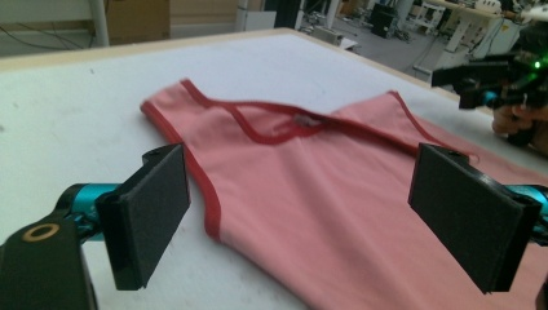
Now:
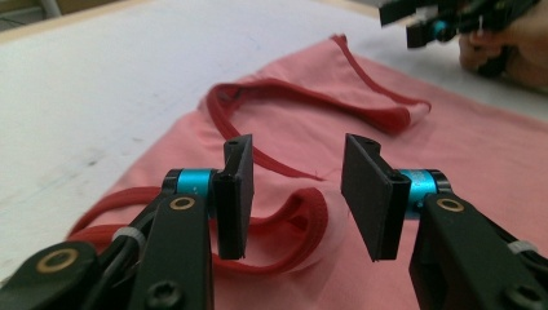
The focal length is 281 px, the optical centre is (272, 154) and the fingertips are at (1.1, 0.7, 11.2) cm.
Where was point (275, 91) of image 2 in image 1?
[351, 127]
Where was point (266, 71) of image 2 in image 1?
[343, 111]
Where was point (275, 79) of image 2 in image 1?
[352, 118]
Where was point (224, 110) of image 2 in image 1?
[305, 134]
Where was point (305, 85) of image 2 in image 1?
[375, 127]
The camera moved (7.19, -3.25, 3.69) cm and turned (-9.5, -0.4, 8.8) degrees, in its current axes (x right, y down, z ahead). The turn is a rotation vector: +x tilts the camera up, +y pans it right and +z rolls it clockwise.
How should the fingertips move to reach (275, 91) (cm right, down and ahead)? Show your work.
Match in image 1: (351, 127)
Lens distortion: small
With the camera's turn undone = (351, 127) rotated by (9.5, 0.4, -8.8) degrees = (347, 66)
Parallax in x = 347 − 275 = 72 px
Pixels from centre = 347 − 272 = 75 px
Depth = (focal length × move right − pixels from centre × move ahead) ÷ parallax = (281 × 7.19 − 75 × 3.69) ÷ 72 = (2020.39 − 276.75) ÷ 72 = 1743.64 ÷ 72 = 24.2 cm
Right of the camera = (x − centre x) × depth ÷ focal length = (275 − 272) × 24.2 ÷ 281 = 0.3 cm
Down from the camera = (y − centre y) × depth ÷ focal length = (91 − 154) × 24.2 ÷ 281 = -5.4 cm
Offset = (right, down, depth) − fingertips = (0.3, -5.4, 24.2) − (1.1, 0.7, 11.2) = (-0.8, -6.1, 13.0) cm
Would closing now pinch that exact spot? no
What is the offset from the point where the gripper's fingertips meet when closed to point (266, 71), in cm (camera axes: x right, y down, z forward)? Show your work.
Match in image 1: (343, 111)
Lens distortion: small
With the camera's turn undone = (343, 111) rotated by (9.5, 0.4, -8.8) degrees = (337, 50)
Parallax in x = 337 − 266 = 71 px
Pixels from centre = 337 − 272 = 65 px
Depth = (focal length × move right − pixels from centre × move ahead) ÷ parallax = (281 × 7.19 − 65 × 3.69) ÷ 71 = (2020.39 − 239.85) ÷ 71 = 1780.54 ÷ 71 = 25.1 cm
Right of the camera = (x − centre x) × depth ÷ focal length = (266 − 272) × 25.1 ÷ 281 = -0.5 cm
Down from the camera = (y − centre y) × depth ÷ focal length = (71 − 154) × 25.1 ÷ 281 = -7.4 cm
Offset = (right, down, depth) − fingertips = (-0.5, -7.4, 25.1) − (1.1, 0.7, 11.2) = (-1.6, -8.1, 13.9) cm
Would closing now pinch that exact spot? no
